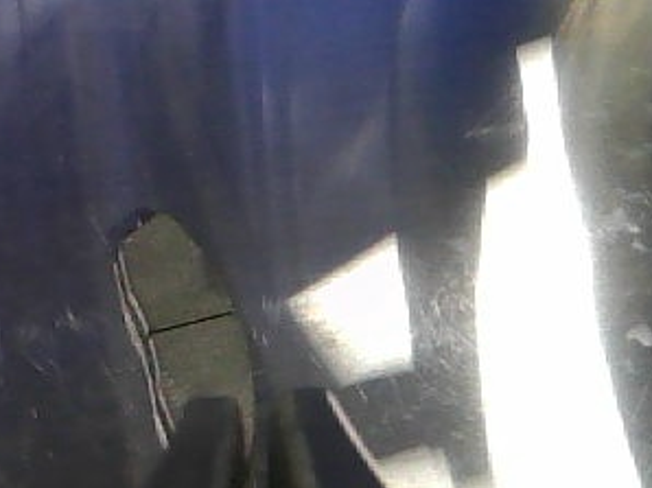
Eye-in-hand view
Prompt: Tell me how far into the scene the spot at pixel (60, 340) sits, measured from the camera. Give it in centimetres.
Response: 37.2cm

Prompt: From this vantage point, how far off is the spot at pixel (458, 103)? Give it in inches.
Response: 19.0in

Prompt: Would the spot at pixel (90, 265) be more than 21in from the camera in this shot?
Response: no

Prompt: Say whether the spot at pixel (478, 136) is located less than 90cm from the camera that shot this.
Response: yes

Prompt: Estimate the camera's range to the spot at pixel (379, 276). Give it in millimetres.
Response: 415mm

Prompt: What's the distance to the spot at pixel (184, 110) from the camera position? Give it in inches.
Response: 17.6in

